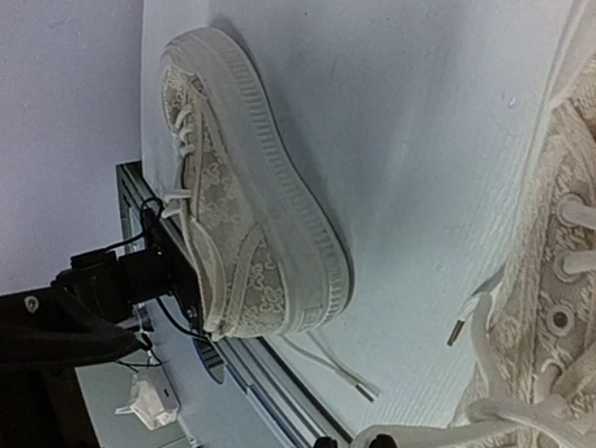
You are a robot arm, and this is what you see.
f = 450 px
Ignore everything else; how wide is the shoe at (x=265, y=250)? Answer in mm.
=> 90 millimeters.
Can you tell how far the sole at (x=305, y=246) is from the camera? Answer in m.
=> 0.267 meters.
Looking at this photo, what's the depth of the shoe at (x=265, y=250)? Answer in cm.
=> 25.8 centimeters.
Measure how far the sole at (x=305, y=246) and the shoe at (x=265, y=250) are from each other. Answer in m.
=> 0.025 meters.
